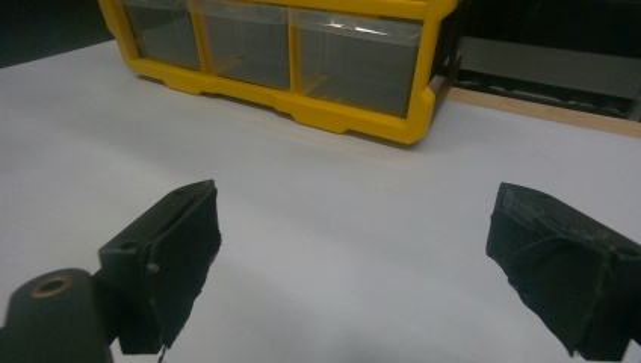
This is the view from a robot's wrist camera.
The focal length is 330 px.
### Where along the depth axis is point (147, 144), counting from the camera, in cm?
Seen from the camera, point (147, 144) lies at a depth of 30.6 cm.

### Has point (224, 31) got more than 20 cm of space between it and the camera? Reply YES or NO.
YES.

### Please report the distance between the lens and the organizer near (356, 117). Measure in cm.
The estimated depth of the organizer near (356, 117) from the camera is 29.9 cm.

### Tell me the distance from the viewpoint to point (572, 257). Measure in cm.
In this image, the depth of point (572, 257) is roughly 6.7 cm.

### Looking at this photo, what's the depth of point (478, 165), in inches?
Along the camera's viewing axis, point (478, 165) is 11.0 in out.

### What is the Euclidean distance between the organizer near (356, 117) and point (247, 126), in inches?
Measured point to point, the organizer near (356, 117) and point (247, 126) are 4.4 in apart.

